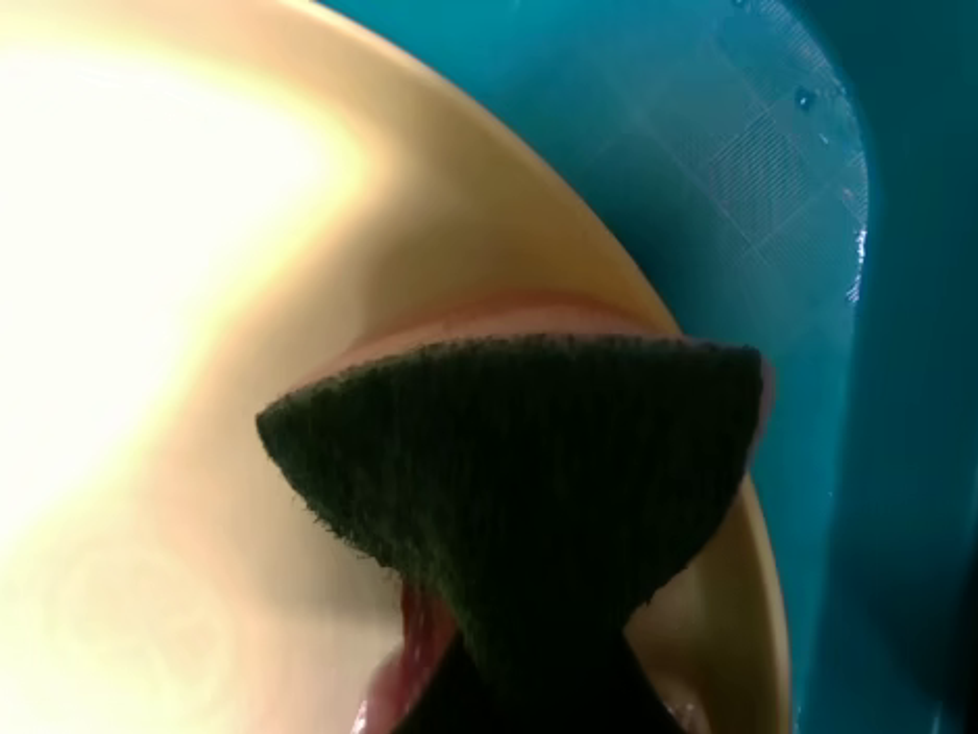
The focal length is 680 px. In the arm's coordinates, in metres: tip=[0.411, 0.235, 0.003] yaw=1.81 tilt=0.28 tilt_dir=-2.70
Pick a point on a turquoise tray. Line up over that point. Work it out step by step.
Turquoise tray: at (803, 144)
Spot straight below the gripper: (537, 597)
Error right in the image ~ 0.035 m
Error up in the image ~ 0.064 m
Image right, in the arm's axes = (cos(yaw), sin(yaw)) = (cos(1.81), sin(1.81)) = (-0.237, 0.972)
Image up, in the arm's axes = (-sin(yaw), cos(yaw)) = (-0.972, -0.237)
Move = error right * image right + error up * image up = 0.035 * (-0.237, 0.972) + 0.064 * (-0.972, -0.237) = (-0.071, 0.019) m
Target = tip + move = (0.411, 0.235) + (-0.071, 0.019) = (0.340, 0.254) m
Length of the move = sqrt((-0.071)**2 + 0.019**2) = 0.073 m
Lined up before moving (within 0.02 m)? 0.073 >= 0.02, so no
